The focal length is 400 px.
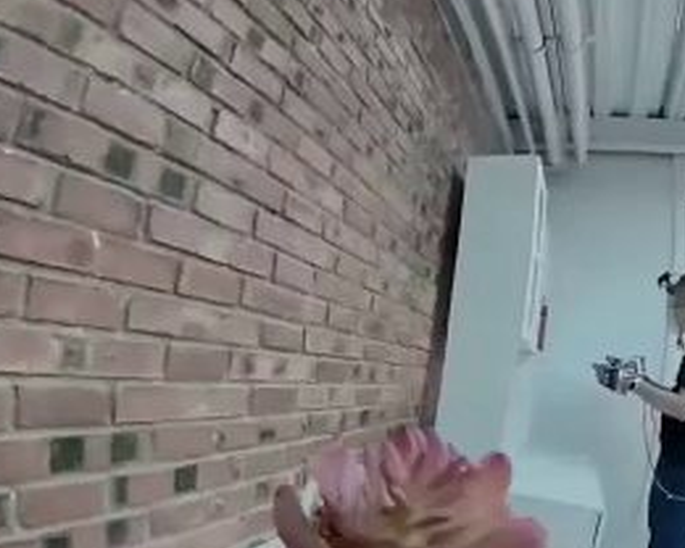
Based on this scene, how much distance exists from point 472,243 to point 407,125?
1.518 feet

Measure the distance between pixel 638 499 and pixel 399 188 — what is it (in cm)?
221.7

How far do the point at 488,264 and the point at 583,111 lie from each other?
1.23 m

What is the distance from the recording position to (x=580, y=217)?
2340mm

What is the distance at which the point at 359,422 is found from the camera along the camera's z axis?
95.6 centimetres

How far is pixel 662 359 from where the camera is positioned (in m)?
1.85

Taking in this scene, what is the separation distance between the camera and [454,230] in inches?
60.23

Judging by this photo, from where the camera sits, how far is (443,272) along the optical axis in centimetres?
144.3

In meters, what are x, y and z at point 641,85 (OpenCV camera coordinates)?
(1.725, -1.247, 2.008)

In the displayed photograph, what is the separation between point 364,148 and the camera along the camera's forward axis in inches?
37.45

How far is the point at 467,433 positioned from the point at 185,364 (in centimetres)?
97.7

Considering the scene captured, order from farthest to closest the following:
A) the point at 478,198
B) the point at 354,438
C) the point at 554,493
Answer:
the point at 478,198 → the point at 554,493 → the point at 354,438

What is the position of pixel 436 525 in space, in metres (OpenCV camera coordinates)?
(0.015, 0.043, 0.057)

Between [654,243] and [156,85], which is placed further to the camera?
[654,243]

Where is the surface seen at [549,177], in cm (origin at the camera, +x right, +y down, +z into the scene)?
(136.1, -70.2, 251.5)

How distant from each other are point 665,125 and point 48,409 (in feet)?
10.55

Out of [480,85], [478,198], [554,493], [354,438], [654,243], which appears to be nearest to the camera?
[354,438]

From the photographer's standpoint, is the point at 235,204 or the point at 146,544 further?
the point at 235,204

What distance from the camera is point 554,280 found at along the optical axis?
229.7cm

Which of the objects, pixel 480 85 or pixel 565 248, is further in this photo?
pixel 565 248

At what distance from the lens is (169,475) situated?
50.5 cm

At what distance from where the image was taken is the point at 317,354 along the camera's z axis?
0.81 meters

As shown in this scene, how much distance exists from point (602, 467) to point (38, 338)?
2552 millimetres
